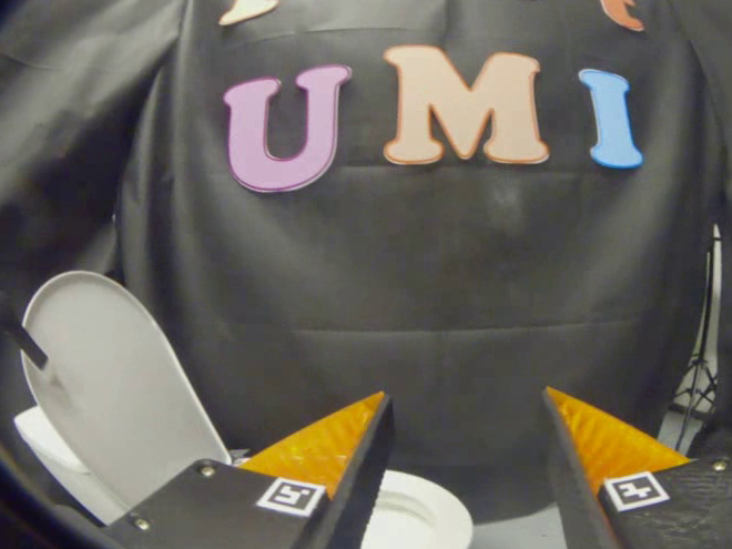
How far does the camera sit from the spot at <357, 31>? Depth: 706 mm.
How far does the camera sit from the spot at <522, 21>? Depth: 669 mm.
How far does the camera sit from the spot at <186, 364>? Depth: 800 mm.
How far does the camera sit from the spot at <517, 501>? Depth: 695 mm.
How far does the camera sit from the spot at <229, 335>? Depth: 782 mm.
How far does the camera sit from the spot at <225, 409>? Depth: 798 mm.
